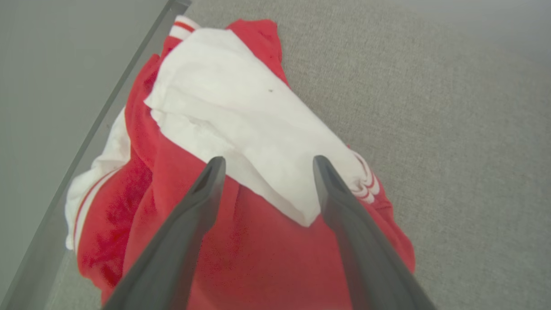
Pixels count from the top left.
Input: What's the depth to the spot at pixel [280, 35]? No need to be exact.
Output: approx. 21 centimeters
Input: What's the depth to the spot at pixel [115, 209]? No need to be exact.
Output: approx. 14 centimeters
Input: What's the depth to the spot at pixel [388, 164]? No need to be exact.
Output: approx. 18 centimeters
Input: What's the depth to the spot at pixel [102, 11]? No need to be exact.
Output: approx. 37 centimeters
Input: What's the depth to the spot at pixel [113, 248]? No need to be exact.
Output: approx. 14 centimeters
Input: What's the depth to the spot at pixel [448, 130]? No need to be exact.
Output: approx. 19 centimeters
Input: Checking: how far is the spot at pixel [506, 145] from my camera right now? No need to be exact.
Output: approx. 19 centimeters
Input: Report the point-to-point distance between the spot at pixel [102, 11] and the spot at pixel [388, 164]. No need to be exact.
Output: approx. 52 centimeters
